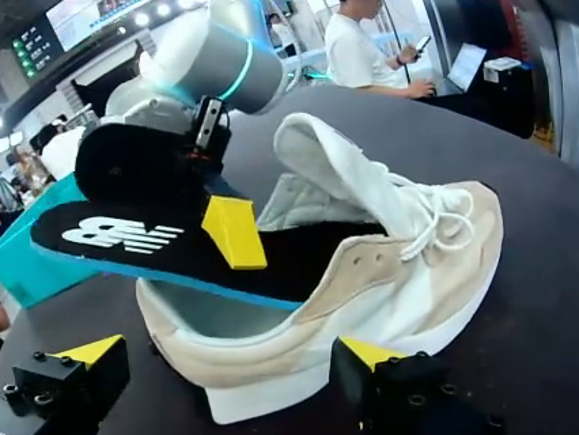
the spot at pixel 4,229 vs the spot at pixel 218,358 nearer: spot at pixel 218,358
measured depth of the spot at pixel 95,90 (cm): 467.7
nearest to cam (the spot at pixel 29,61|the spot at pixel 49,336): spot at pixel 49,336
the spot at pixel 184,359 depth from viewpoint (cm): 12.9
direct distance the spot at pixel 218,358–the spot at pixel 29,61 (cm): 702.5
